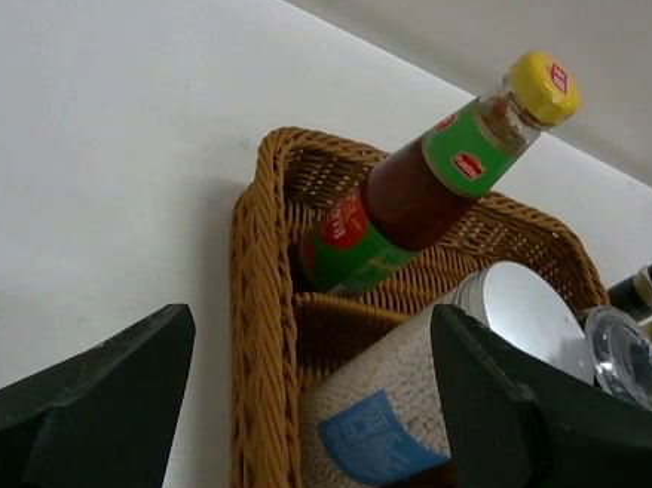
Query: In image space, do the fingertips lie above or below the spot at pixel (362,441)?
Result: The fingertips appear above the spot at pixel (362,441) in the camera image.
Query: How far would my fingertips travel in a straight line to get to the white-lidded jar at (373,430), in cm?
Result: Around 10.8 centimetres, I'd say.
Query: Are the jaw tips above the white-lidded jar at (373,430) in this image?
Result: Yes.
